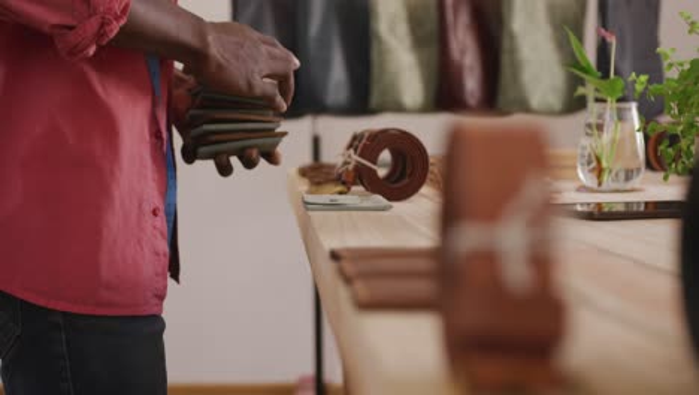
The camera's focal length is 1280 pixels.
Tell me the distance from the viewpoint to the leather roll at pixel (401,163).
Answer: 1656 millimetres
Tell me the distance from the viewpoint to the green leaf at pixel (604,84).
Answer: 1759 millimetres
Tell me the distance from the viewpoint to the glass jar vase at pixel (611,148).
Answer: 1745 millimetres
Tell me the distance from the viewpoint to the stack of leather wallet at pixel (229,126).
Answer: 1474 millimetres
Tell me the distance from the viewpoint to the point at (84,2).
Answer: 1329 millimetres
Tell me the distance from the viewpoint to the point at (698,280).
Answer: 869 millimetres
